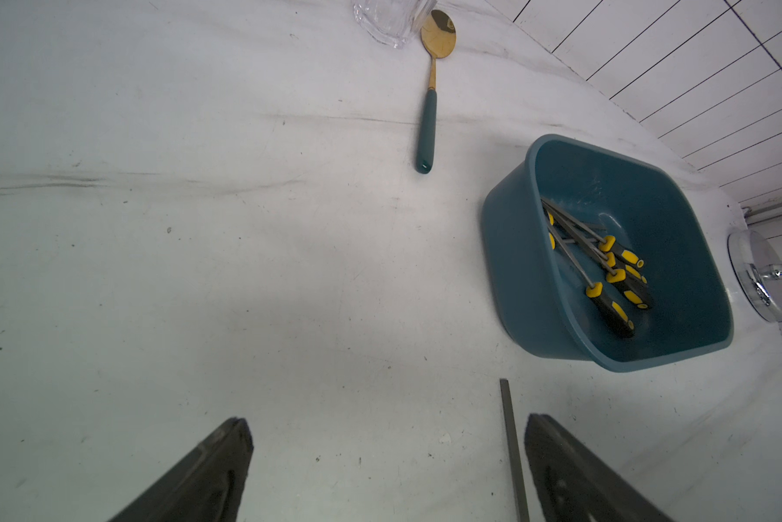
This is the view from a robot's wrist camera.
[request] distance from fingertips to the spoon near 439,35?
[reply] The distance from the fingertips to the spoon near 439,35 is 32.7 centimeters.
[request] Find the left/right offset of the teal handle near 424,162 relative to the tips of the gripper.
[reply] Centering the tool tip on the teal handle near 424,162 calls for a sideways translation of 3.7 centimeters to the right.
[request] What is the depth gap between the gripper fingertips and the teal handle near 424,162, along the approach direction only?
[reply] Depth-wise, along the approach, the teal handle near 424,162 lies in front of the fingers by 18.3 centimeters.
